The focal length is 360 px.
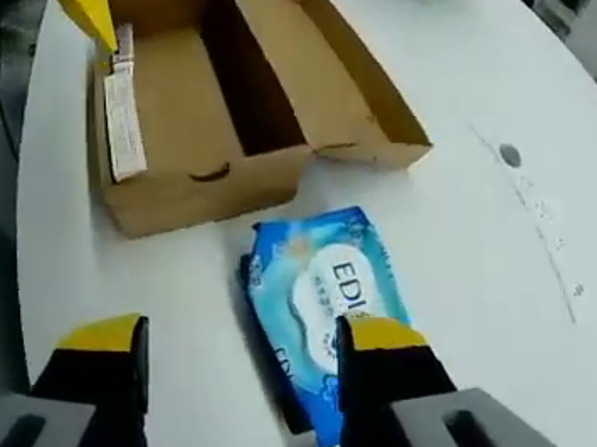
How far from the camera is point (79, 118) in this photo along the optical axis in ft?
1.073

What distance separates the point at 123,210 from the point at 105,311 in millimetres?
95

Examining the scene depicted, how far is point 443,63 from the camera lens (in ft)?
1.590

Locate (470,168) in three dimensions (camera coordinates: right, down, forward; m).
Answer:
(0.214, -0.058, 0.400)

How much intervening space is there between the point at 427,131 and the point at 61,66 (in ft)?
1.579

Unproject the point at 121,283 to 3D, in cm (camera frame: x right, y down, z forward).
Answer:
(-14.7, 5.6, 27.3)

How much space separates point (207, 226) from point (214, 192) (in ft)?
0.191

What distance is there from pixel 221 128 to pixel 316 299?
20.5cm

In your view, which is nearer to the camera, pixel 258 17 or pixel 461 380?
pixel 461 380

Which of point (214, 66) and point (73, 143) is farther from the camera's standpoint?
point (214, 66)

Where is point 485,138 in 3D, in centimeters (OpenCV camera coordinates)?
(26.0, -10.3, 42.9)

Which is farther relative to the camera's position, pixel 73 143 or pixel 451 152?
pixel 451 152

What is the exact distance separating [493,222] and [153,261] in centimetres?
36.5

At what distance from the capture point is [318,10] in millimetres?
430

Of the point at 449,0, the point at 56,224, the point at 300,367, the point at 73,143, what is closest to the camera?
the point at 300,367

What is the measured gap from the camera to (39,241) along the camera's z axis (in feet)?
0.876

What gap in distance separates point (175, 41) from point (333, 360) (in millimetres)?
412

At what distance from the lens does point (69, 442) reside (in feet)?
0.153

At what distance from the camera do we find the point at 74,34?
0.378 metres

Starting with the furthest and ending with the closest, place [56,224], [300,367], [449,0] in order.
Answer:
[449,0] > [56,224] > [300,367]

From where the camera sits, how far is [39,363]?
22.6 cm

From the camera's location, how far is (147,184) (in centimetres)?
21.9

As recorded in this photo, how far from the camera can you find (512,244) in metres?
0.367
